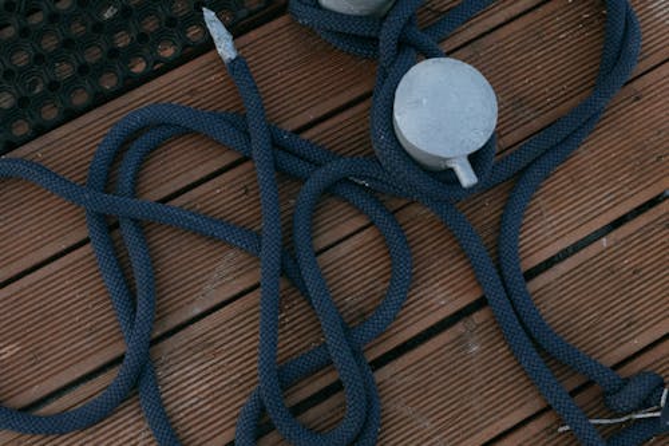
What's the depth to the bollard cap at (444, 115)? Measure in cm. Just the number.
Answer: 125.2
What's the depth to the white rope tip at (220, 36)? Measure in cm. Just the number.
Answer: 140.3
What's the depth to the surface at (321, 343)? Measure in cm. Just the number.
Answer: 139.4
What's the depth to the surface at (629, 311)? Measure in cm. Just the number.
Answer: 142.0
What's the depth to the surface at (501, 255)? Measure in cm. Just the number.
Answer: 141.1
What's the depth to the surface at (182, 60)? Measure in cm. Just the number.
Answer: 148.6
